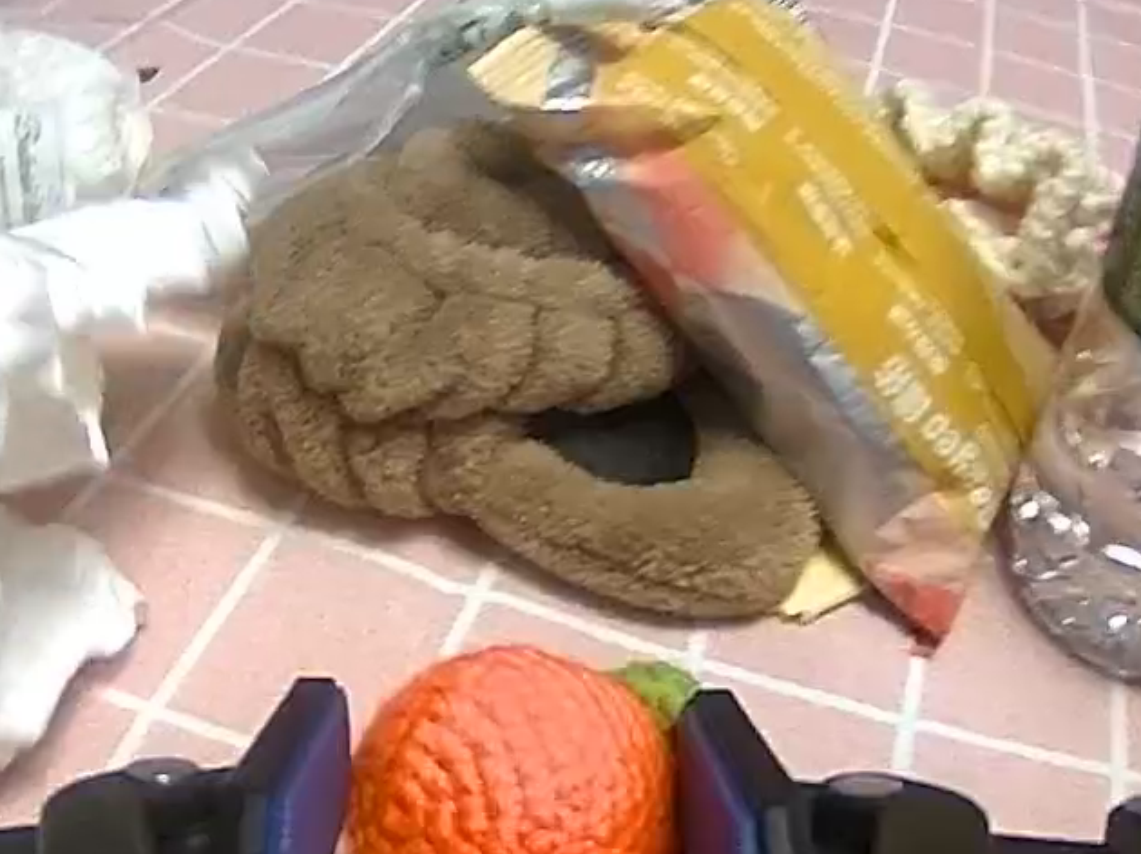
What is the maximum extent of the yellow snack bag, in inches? approximately 4 inches
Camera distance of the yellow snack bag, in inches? approximately 9 inches
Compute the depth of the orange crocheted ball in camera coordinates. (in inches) approximately 5 inches
